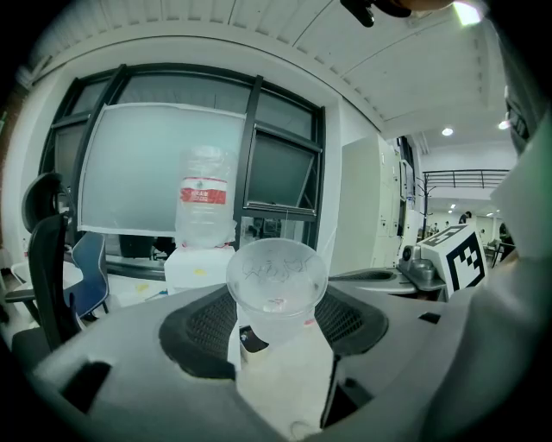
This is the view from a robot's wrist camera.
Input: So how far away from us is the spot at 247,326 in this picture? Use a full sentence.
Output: The distance from the camera to the spot at 247,326 is 81.1 centimeters.
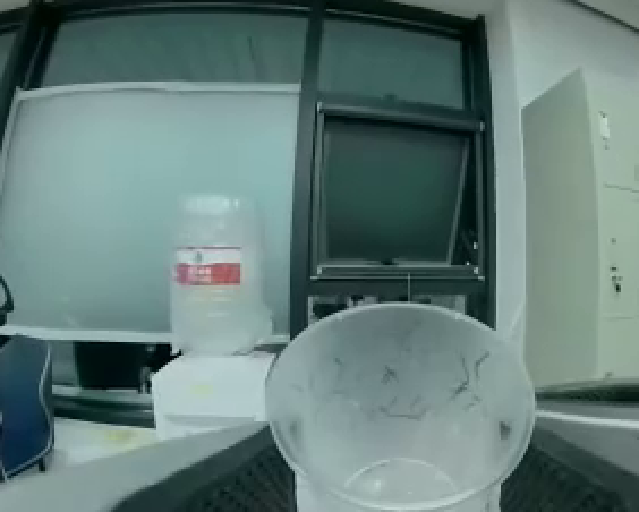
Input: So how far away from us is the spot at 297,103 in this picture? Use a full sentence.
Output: The distance from the camera to the spot at 297,103 is 151.5 centimeters.
